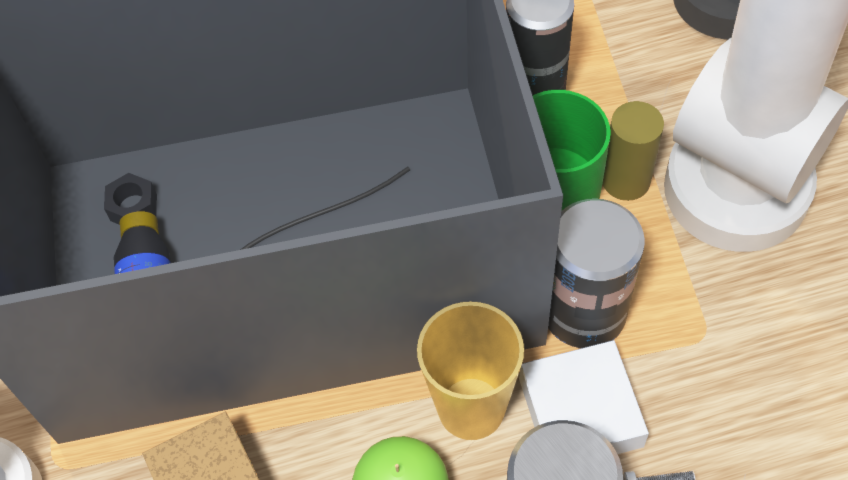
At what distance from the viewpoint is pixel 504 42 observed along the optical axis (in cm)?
80.6

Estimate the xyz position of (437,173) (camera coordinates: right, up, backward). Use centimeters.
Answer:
(1.1, 5.6, -100.6)

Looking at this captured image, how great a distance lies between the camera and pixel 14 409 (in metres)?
0.918

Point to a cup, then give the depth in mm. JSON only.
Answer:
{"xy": [470, 366], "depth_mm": 895}

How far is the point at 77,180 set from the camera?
1.017 m

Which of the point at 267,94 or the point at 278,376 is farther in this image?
the point at 267,94

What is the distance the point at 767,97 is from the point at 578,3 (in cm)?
32.1

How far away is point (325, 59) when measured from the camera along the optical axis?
976mm

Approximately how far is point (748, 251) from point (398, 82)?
324mm

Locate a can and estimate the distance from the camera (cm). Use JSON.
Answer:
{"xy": [594, 272], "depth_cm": 81.9}

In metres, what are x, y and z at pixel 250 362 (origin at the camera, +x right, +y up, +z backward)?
(-0.124, -0.087, -0.848)

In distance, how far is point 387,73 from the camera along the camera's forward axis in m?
1.008

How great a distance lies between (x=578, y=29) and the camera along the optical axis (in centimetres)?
108.1

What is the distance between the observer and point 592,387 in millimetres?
875

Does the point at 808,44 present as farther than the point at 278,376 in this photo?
No

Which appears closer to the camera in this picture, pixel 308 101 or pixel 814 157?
pixel 814 157

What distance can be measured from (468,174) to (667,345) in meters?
0.220

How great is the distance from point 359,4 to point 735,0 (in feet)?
1.133

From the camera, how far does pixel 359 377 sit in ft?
2.979
